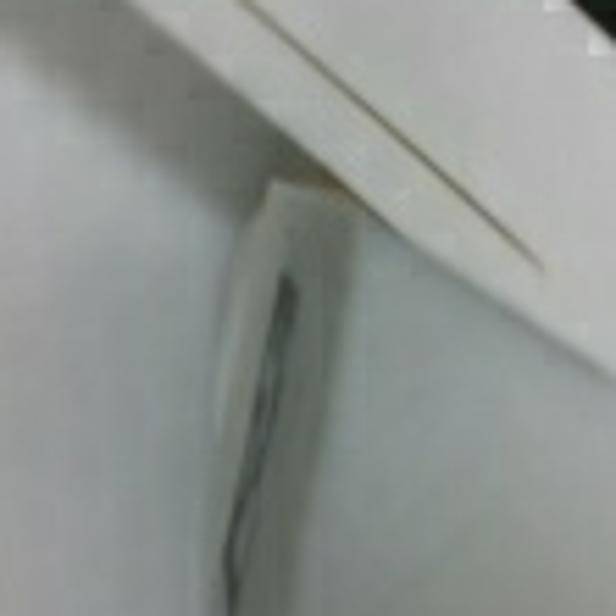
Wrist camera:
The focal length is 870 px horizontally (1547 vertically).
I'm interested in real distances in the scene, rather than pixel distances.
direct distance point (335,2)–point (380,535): 62 mm
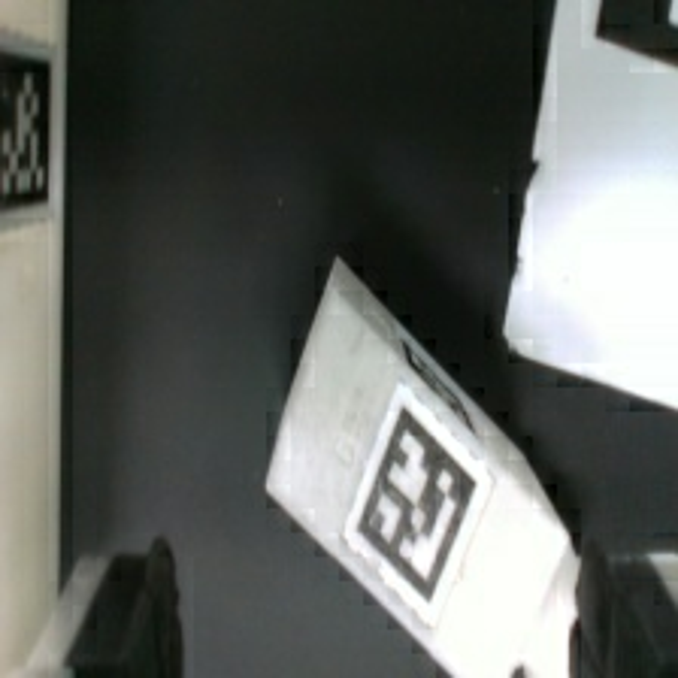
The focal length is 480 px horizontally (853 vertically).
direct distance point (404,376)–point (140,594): 57 mm
